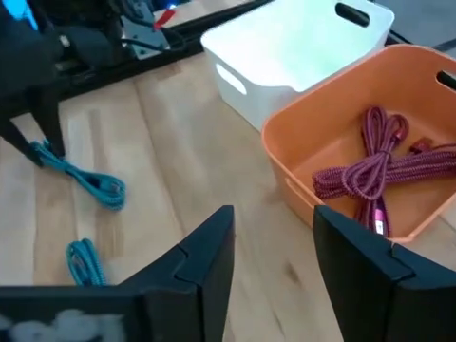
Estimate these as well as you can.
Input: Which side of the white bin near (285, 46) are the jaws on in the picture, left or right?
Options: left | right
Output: left
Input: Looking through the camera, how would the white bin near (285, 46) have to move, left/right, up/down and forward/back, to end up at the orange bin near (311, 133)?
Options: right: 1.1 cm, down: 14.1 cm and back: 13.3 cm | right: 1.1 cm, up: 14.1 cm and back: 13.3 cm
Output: right: 1.1 cm, down: 14.1 cm and back: 13.3 cm
